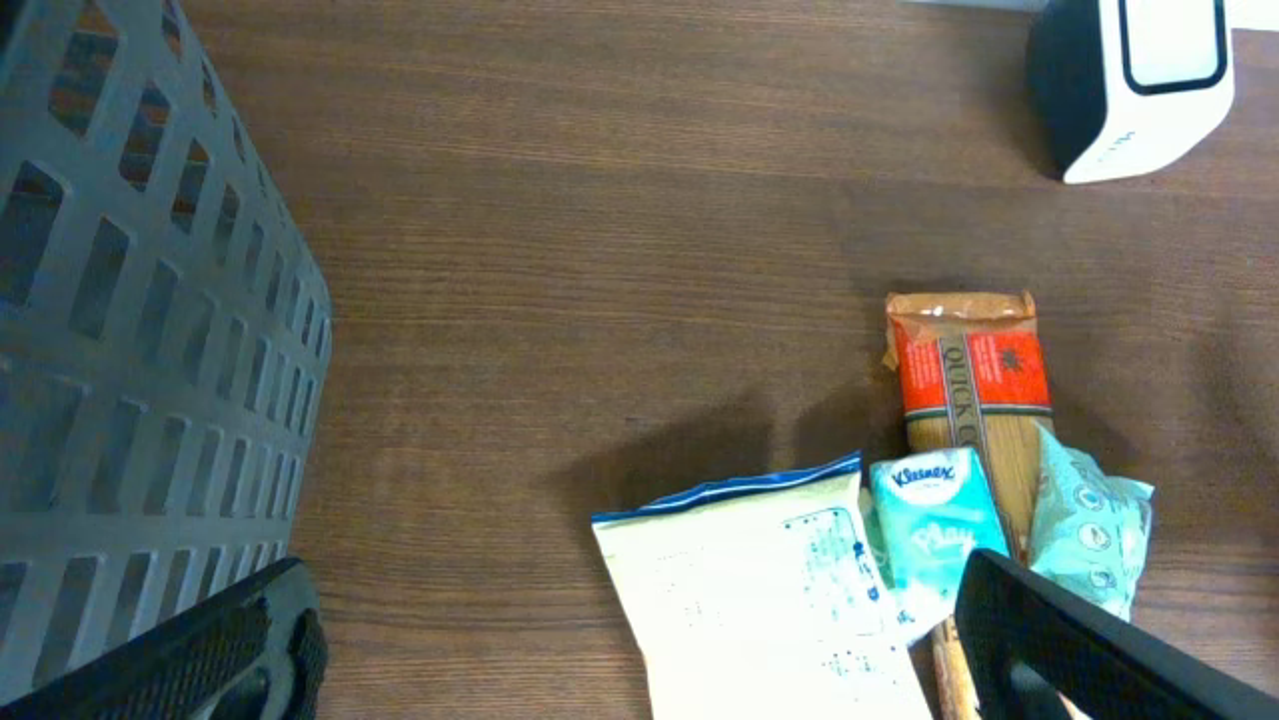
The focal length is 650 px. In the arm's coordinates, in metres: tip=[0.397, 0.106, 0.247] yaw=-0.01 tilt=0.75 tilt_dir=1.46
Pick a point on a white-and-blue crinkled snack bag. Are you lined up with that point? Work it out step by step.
White-and-blue crinkled snack bag: pixel (1090, 529)
Spot straight below the gripper: (590, 563)
Gap right in the image ≈ 0.239 m
Gap up in the image ≈ 0.018 m
Image right, in the arm's axes = (cos(yaw), sin(yaw)) = (cos(-0.01), sin(-0.01)) = (1.000, -0.010)
Image up, in the arm's axes = (-sin(yaw), cos(yaw)) = (0.010, 1.000)
Move = gap right × image right + gap up × image up = 0.239 × (1.000, -0.010) + 0.018 × (0.010, 1.000) = (0.239, 0.016) m
Goal = tip + move = (0.397, 0.106) + (0.239, 0.016) = (0.636, 0.122) m
Distance to move = √(0.239² + 0.016²) = 0.240 m
Lined up (within 0.02 m)? 0.240 ≥ 0.02, so no
